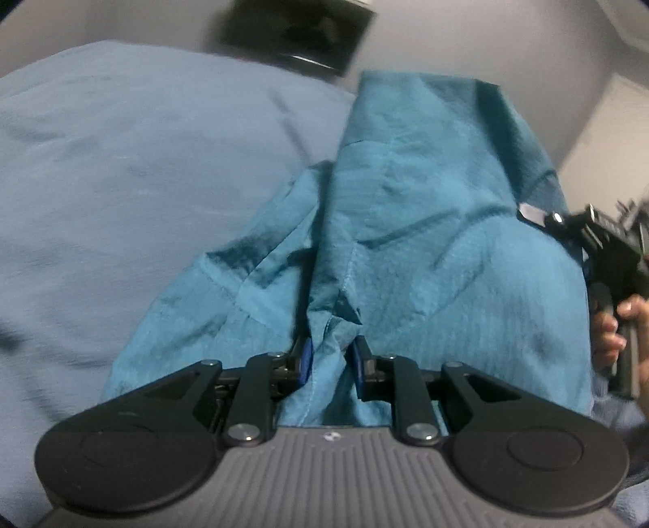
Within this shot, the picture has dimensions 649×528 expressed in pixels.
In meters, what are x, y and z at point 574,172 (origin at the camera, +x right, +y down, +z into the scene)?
(2.419, -0.972, 2.095)

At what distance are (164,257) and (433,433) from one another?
0.636ft

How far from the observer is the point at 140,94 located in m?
0.348

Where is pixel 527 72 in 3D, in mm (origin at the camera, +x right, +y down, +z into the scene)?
(1581, -1581, 1603)

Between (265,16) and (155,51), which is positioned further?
(265,16)

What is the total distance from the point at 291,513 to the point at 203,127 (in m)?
0.400

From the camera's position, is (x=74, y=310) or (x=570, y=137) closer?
(x=74, y=310)

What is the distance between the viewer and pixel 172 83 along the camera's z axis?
42.1 cm

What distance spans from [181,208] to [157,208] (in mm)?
21

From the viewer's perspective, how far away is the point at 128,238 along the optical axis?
18.5 centimetres

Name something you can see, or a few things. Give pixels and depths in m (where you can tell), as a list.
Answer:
- dark screen [296,33]: 1.284 m
- teal garment [426,243]
- blue blanket [121,183]: 0.212 m

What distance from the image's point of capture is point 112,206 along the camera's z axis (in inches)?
7.68

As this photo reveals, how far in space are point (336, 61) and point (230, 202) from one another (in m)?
1.664

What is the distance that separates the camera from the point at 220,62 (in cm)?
62.3

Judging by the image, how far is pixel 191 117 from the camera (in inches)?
13.62

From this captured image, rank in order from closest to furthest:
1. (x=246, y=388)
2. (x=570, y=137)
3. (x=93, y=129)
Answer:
(x=246, y=388)
(x=93, y=129)
(x=570, y=137)

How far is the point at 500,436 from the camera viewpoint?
0.175 ft

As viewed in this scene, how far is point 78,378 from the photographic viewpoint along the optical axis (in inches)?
4.68
